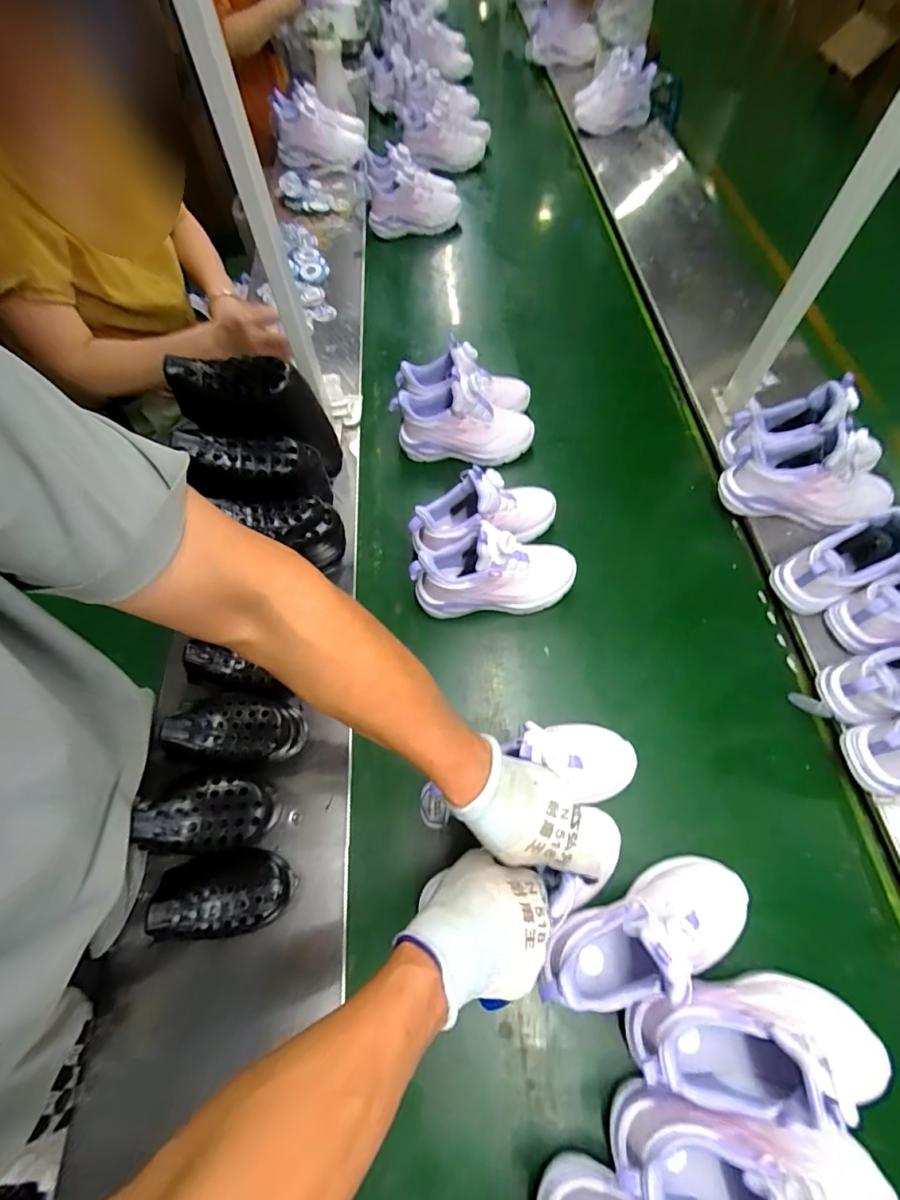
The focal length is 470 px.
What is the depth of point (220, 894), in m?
0.41
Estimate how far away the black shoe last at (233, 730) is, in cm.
50.4
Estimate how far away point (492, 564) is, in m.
0.57
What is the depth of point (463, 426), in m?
0.70
